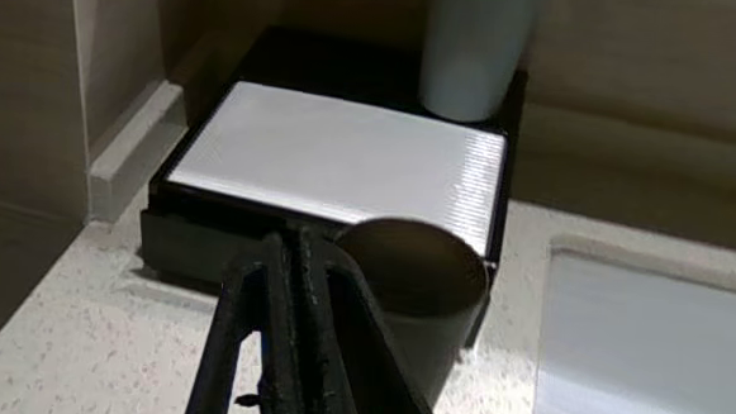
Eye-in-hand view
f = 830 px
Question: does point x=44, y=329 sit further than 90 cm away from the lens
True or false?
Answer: False.

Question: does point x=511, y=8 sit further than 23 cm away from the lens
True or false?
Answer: True.

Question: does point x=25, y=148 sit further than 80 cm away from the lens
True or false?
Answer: False.

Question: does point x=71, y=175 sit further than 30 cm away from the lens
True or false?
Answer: True.

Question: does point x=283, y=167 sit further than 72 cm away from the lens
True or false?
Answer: False.

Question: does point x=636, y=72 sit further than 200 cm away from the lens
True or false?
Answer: False.

